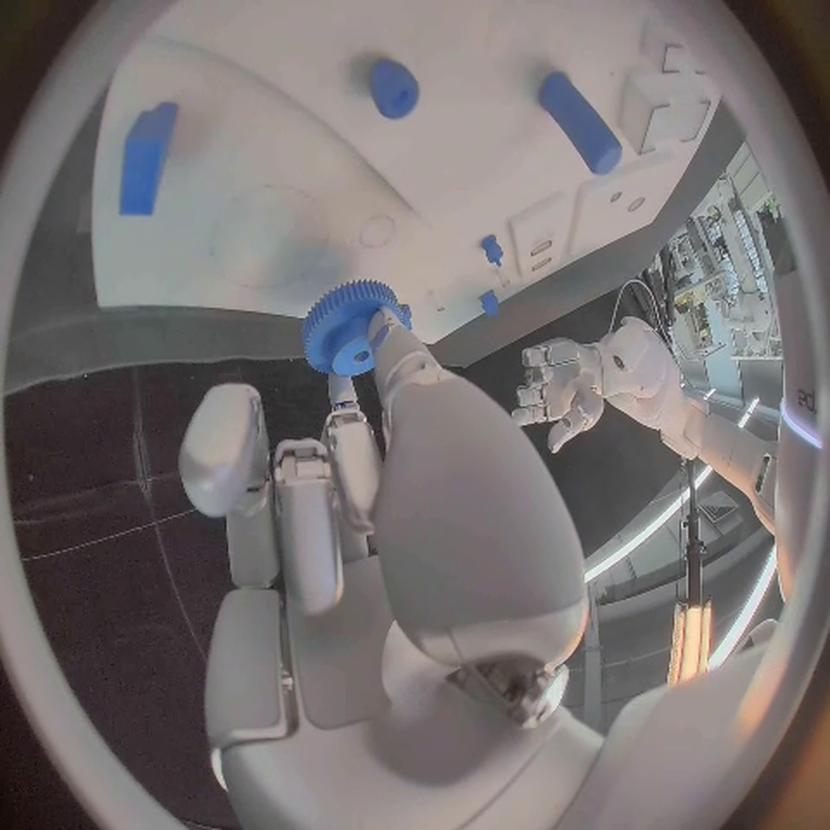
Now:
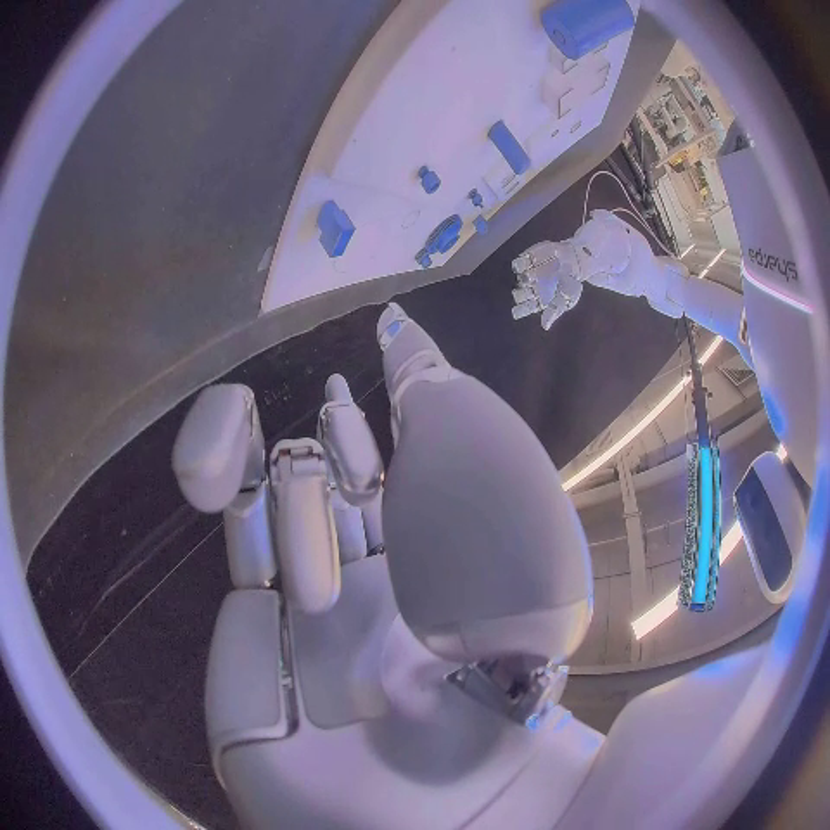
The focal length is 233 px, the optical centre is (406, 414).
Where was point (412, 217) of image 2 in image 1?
[383, 228]
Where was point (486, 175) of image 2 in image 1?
[515, 218]
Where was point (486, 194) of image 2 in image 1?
[508, 253]
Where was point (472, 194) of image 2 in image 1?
[489, 243]
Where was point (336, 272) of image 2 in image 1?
[236, 278]
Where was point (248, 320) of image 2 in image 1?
[95, 307]
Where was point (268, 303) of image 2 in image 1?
[115, 290]
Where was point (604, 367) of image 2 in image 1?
[589, 499]
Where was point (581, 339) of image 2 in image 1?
[570, 466]
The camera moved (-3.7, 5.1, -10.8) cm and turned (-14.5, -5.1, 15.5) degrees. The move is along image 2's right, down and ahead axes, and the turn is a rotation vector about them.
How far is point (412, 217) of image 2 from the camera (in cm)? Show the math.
Same point in image 1: (383, 228)
Lens distortion: too large to triangulate
Depth by eye ≈ 20.9 cm
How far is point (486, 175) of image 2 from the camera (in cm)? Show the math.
Same point in image 1: (515, 218)
Lens distortion: too large to triangulate
Depth by eye ≈ 20.9 cm
